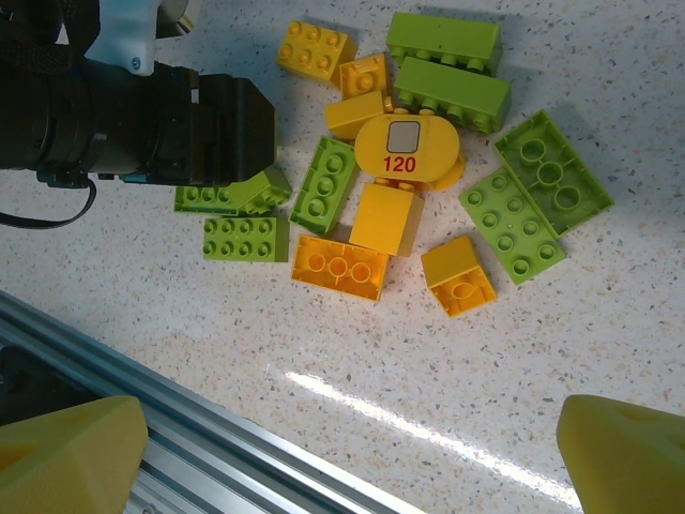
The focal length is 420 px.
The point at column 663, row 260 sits 22.2 cm from the camera.
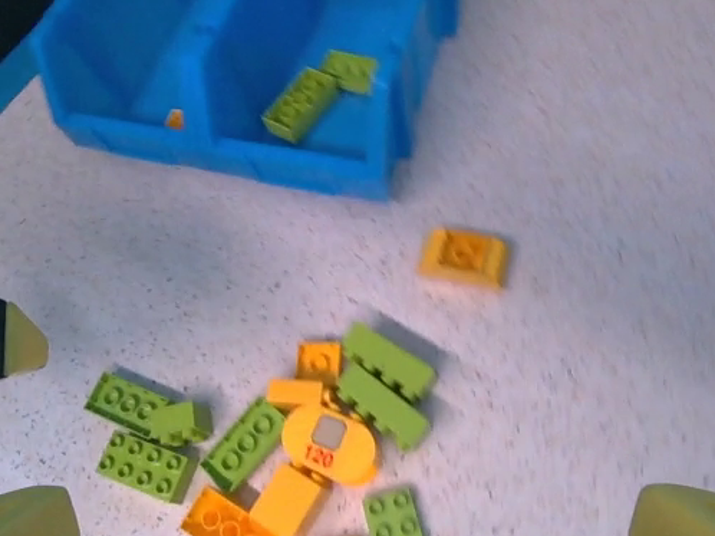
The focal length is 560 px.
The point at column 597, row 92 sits 47.1 cm from the camera.
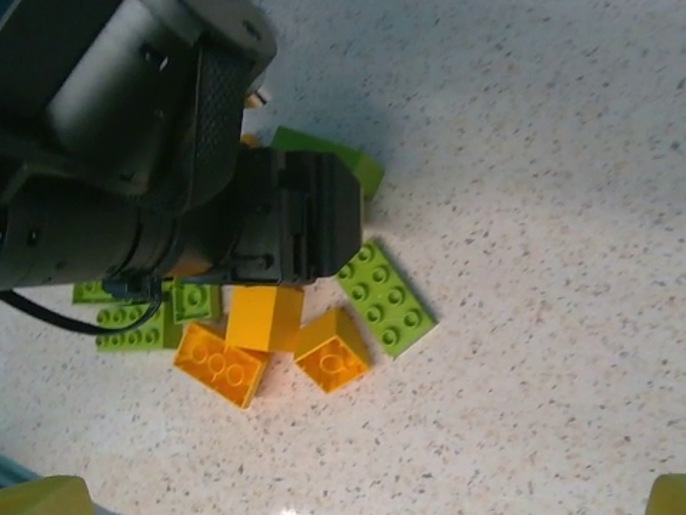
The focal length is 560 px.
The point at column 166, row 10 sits 13.5 cm from the camera.
